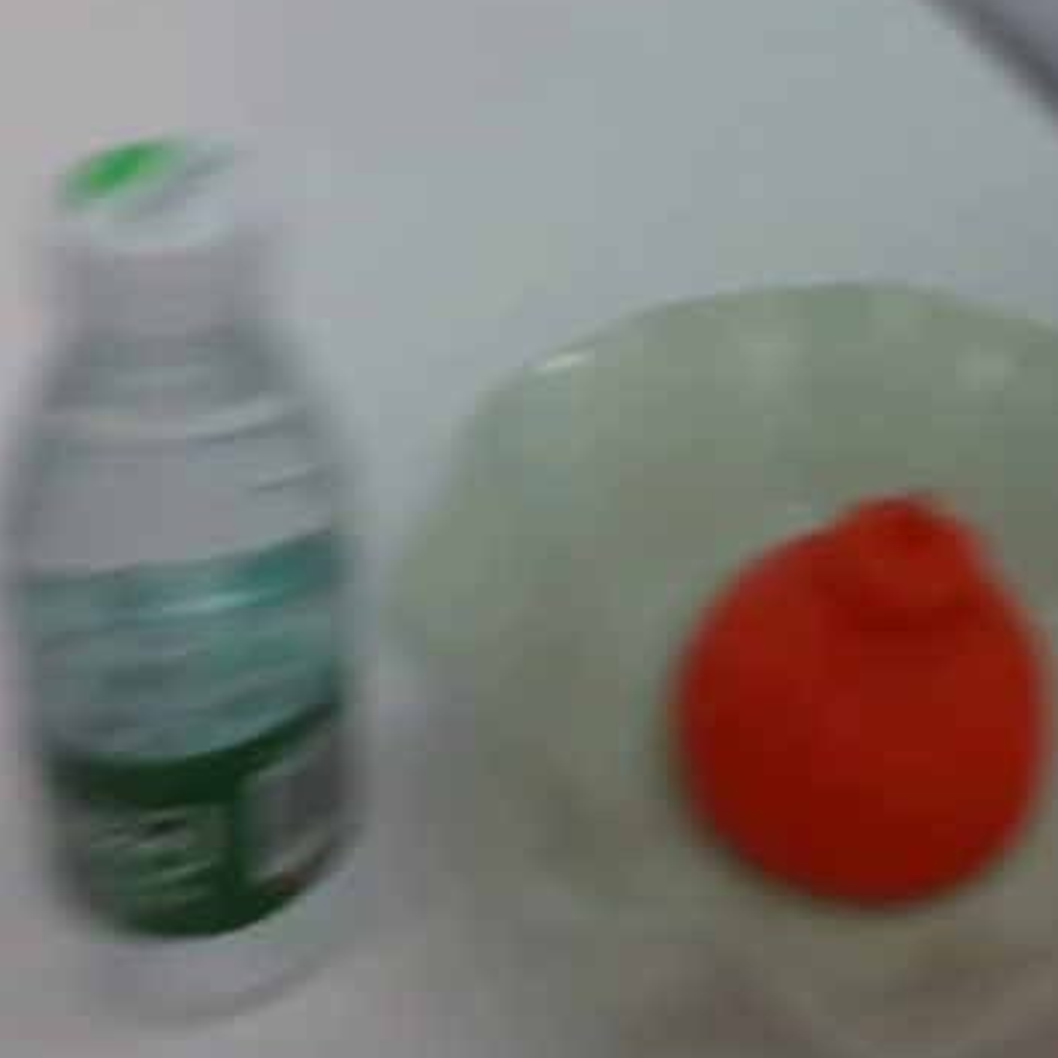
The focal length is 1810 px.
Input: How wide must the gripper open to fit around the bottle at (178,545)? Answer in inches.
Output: about 2.1 inches
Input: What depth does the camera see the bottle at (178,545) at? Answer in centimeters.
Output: about 29.3 centimeters
